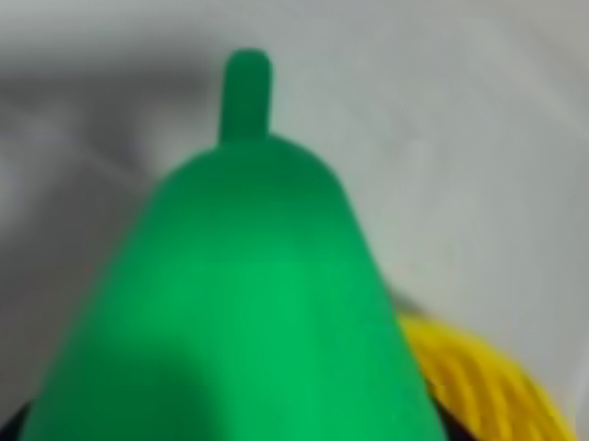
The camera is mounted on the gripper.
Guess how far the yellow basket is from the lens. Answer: ~33.2cm.
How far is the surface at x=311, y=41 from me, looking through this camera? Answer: ~38.7cm.
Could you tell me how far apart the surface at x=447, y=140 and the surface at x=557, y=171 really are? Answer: ~8.3cm.
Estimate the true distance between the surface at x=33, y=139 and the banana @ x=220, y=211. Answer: I don't see the banana anywhere in the frame.
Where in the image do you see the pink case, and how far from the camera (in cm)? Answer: I'd need a view that shows the pink case, and this one doesn't.
